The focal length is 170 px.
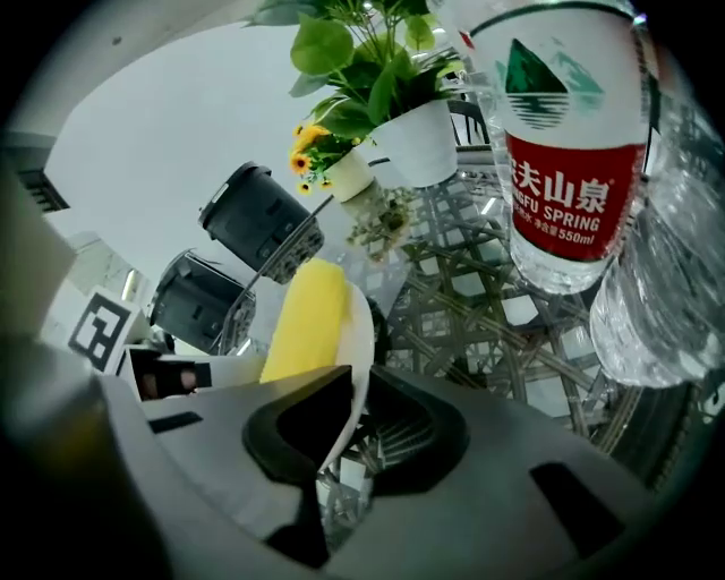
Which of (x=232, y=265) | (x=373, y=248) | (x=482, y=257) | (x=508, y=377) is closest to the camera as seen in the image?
(x=508, y=377)

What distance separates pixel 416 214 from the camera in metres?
0.199

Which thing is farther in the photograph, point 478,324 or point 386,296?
point 386,296

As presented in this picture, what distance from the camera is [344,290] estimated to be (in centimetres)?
14.3

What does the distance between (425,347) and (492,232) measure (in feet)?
0.377

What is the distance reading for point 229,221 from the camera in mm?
855

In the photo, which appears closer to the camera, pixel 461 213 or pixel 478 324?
pixel 478 324

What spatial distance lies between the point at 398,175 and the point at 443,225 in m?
0.194

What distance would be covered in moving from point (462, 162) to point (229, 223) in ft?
3.877

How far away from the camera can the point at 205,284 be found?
3.198ft

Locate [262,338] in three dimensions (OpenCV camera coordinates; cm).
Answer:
(-16.8, 8.9, 25.8)

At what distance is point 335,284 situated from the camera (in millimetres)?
139

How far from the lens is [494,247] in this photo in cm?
12.0

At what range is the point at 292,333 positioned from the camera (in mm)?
132

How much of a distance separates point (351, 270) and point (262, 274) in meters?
0.334

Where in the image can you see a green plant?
(350, 56)

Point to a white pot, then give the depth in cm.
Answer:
(424, 142), 15.1 cm

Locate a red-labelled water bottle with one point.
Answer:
(554, 146)

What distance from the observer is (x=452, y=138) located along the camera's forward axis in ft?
0.505

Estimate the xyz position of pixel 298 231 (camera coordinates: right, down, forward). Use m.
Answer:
(-0.171, -0.144, 0.435)
